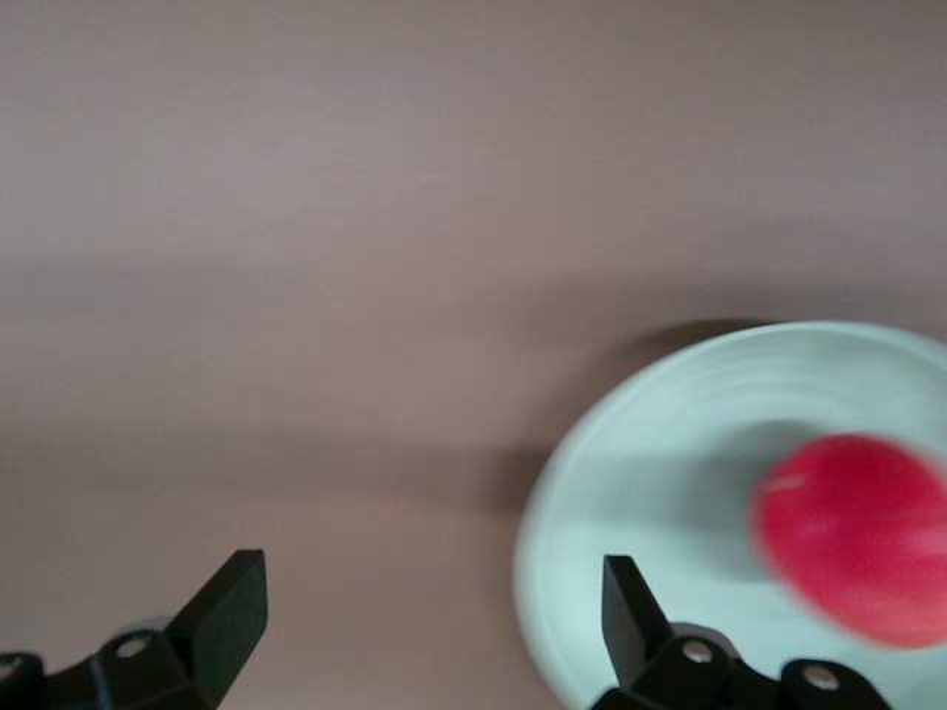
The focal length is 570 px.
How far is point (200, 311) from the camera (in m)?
0.279
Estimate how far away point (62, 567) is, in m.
0.315
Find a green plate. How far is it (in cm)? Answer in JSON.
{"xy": [651, 460], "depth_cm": 26.6}
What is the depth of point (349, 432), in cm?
28.5
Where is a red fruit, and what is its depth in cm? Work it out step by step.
Pixel: (851, 537)
Endpoints: (849, 435), (849, 630)
Apparent size = 630 - 435 = 195 px
Real size: about 7.3 cm
Distance = focal length * real size / apparent size = 570 * 7.3 / 195 = 21.3 cm
